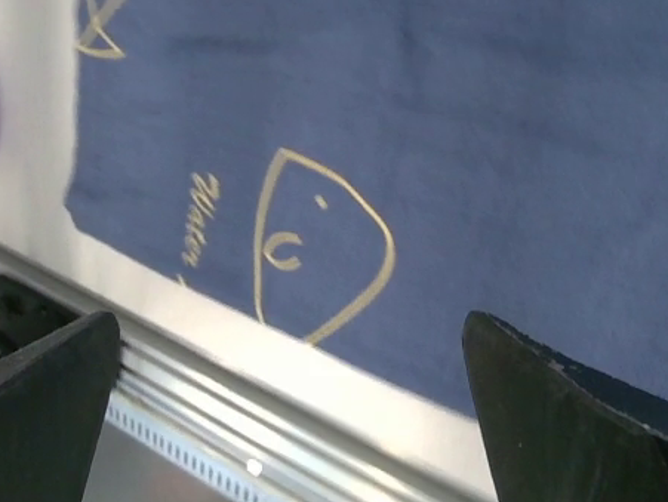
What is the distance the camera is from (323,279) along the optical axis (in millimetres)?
453

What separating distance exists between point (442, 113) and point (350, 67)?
0.228ft

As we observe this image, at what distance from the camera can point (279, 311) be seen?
48.3cm

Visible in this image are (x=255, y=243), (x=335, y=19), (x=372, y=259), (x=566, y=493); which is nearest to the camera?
(x=566, y=493)

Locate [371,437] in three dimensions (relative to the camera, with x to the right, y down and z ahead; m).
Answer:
(0.030, 0.155, 0.488)

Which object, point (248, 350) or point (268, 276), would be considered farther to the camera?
point (248, 350)

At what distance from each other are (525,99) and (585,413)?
290 mm

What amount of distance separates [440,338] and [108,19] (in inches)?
14.51

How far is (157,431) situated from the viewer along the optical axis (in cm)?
61.2

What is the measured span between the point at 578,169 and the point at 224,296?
301mm

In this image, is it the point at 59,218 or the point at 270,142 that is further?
the point at 59,218

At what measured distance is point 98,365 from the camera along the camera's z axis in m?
0.132

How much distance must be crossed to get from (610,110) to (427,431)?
0.268m

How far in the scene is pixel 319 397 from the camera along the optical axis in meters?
0.498

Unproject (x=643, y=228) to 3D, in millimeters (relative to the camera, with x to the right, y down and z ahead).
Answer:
(177, -13, 339)

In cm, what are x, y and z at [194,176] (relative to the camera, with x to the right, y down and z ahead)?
(-11.7, -6.2, 47.8)

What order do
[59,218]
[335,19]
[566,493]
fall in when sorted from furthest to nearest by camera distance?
[59,218] → [335,19] → [566,493]

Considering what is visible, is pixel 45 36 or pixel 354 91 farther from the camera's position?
pixel 45 36

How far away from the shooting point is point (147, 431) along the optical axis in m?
0.620

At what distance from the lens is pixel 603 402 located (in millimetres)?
91

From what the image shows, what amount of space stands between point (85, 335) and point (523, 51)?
0.988ft

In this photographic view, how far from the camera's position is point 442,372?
0.432 m

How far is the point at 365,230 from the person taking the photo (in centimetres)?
42.2
